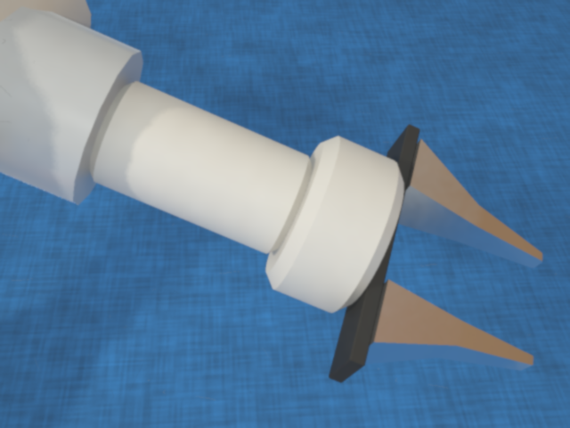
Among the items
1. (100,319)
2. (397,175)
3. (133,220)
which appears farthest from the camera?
(133,220)

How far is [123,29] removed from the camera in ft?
3.39

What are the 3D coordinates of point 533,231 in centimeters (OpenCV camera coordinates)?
(27.0, 1.9, 75.7)

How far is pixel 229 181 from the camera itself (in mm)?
255

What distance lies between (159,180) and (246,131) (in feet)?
0.13

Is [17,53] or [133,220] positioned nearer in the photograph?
[17,53]

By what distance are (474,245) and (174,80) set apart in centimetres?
70.7

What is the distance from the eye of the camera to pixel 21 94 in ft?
0.78

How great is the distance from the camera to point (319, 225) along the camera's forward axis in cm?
24.6

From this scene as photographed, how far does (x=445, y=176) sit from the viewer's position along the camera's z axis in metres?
0.29

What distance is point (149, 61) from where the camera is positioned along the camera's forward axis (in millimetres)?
974

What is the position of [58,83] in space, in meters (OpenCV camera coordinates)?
(-0.078, -0.045, 0.238)

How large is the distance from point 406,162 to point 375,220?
5.4cm

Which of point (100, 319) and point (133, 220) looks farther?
point (133, 220)

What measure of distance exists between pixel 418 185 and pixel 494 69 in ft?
2.52

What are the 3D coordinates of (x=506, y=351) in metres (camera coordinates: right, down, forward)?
(0.086, 0.053, 0.269)

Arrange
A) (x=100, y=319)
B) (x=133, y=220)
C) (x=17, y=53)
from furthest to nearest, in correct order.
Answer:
(x=133, y=220)
(x=100, y=319)
(x=17, y=53)

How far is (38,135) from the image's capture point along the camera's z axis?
0.787ft

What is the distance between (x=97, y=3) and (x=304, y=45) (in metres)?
0.34

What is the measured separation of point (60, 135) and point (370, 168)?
0.364 ft

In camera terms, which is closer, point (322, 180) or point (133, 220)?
point (322, 180)

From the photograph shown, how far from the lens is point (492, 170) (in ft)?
2.72

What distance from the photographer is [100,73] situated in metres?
0.24
